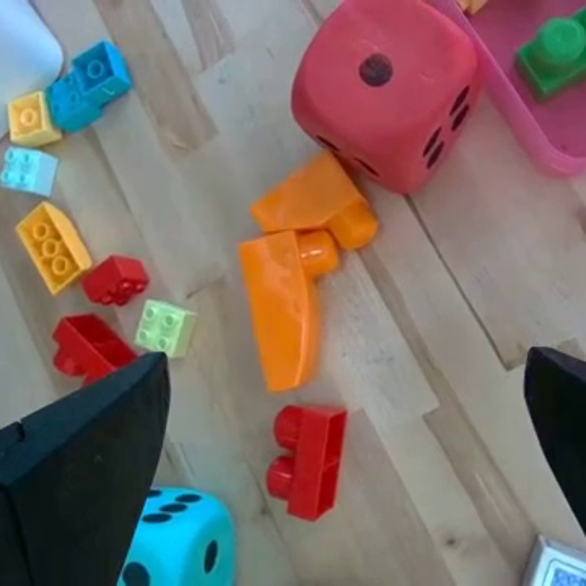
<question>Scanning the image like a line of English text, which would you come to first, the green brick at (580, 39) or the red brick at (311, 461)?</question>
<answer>The red brick</answer>
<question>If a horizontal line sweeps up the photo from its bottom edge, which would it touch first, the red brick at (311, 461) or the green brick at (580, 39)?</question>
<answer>The red brick</answer>
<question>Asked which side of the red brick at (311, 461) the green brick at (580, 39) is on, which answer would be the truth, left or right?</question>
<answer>Right</answer>
